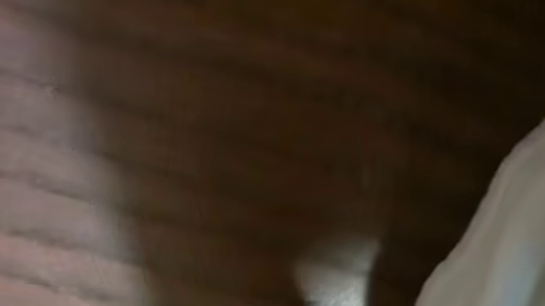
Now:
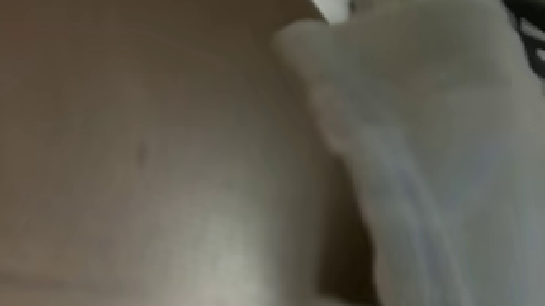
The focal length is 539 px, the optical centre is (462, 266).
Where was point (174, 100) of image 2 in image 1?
out of view
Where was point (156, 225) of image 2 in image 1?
out of view
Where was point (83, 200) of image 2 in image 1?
out of view
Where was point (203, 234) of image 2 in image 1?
out of view
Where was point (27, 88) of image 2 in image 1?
out of view
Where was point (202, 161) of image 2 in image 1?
out of view
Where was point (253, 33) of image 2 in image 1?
out of view
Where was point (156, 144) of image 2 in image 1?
out of view
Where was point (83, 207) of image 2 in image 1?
out of view
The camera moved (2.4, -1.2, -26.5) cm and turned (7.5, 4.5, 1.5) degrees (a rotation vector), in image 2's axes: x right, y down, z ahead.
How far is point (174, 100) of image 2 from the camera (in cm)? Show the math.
Same point in image 1: out of view, so can't triangulate
Estimated depth ≈ 26.4 cm
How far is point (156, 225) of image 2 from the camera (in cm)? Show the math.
Same point in image 1: out of view, so can't triangulate
Estimated depth ≈ 28.6 cm
